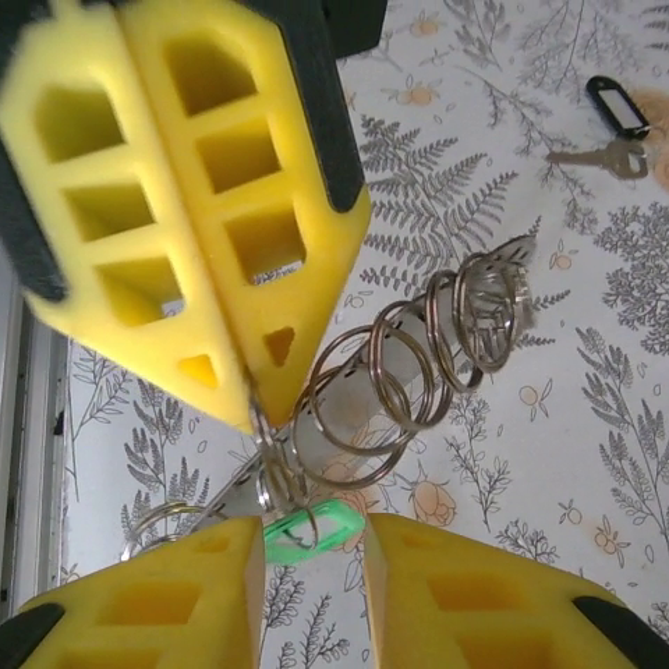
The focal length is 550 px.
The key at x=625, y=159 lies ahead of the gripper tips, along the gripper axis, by 23 cm.
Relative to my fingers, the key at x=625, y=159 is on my right.
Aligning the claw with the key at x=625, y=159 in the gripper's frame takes 17 cm right and 3 cm up.
